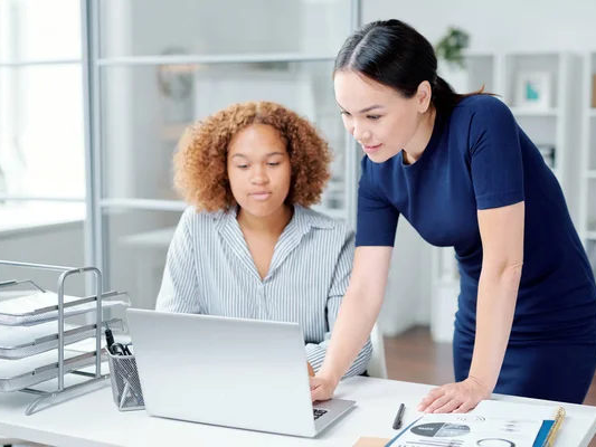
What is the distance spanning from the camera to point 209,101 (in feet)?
8.52

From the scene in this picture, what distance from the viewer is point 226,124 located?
1990mm

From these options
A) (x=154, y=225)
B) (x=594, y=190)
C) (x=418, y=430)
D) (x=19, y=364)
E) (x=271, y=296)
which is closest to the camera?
(x=418, y=430)

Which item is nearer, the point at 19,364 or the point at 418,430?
the point at 418,430

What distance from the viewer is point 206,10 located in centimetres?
261

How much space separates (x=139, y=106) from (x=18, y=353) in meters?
1.37

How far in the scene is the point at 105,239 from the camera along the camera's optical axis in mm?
2734

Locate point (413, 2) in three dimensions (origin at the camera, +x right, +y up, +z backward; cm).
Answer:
(81, 156, -595)

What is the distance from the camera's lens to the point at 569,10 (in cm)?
537

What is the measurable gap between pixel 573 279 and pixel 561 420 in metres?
0.44

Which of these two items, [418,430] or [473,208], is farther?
[473,208]

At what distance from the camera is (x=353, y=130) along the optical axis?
4.86 ft

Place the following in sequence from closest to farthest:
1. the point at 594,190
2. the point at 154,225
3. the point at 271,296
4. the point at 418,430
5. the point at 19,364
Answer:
1. the point at 418,430
2. the point at 19,364
3. the point at 271,296
4. the point at 154,225
5. the point at 594,190

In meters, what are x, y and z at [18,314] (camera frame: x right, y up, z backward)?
(-0.49, -0.16, -1.47)

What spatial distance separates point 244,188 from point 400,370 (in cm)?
297

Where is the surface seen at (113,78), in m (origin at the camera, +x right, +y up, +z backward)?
(-0.59, 0.46, -2.71)

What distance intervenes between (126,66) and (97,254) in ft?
2.00

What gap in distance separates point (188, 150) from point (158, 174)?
626 mm

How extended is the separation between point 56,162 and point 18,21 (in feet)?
1.71

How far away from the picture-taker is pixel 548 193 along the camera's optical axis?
1647 millimetres

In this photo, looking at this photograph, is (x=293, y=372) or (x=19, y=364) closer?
(x=293, y=372)

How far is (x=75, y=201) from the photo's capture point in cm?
282

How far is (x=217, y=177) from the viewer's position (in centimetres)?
199
